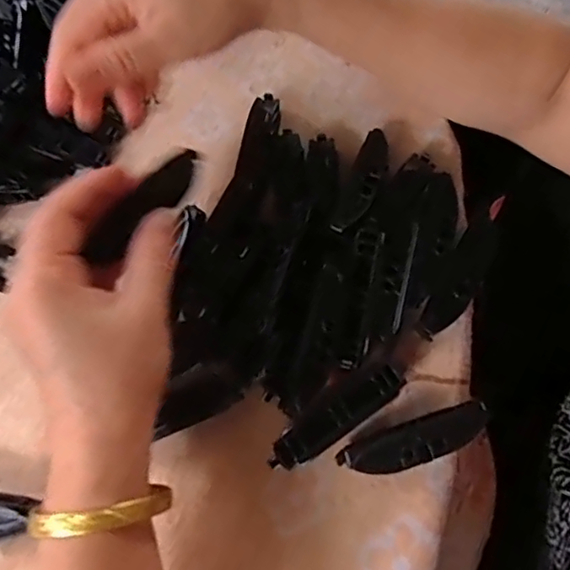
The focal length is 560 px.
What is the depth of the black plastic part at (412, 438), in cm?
28.9
